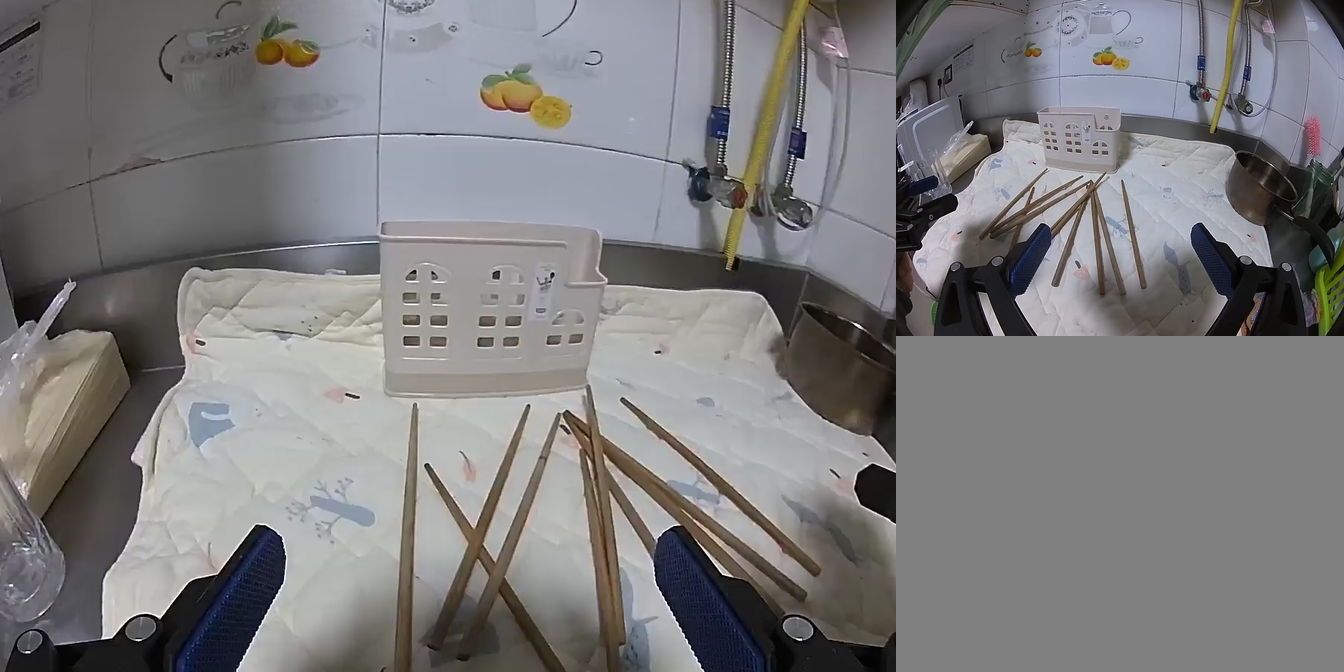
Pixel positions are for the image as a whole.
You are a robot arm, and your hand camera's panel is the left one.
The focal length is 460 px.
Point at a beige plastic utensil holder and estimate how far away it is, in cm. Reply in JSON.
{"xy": [486, 314], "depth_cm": 36.6}
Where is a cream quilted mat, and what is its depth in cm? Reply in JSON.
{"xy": [286, 441], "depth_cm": 33.6}
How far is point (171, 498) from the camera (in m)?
0.272
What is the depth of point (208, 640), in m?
0.065
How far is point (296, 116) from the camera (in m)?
0.359
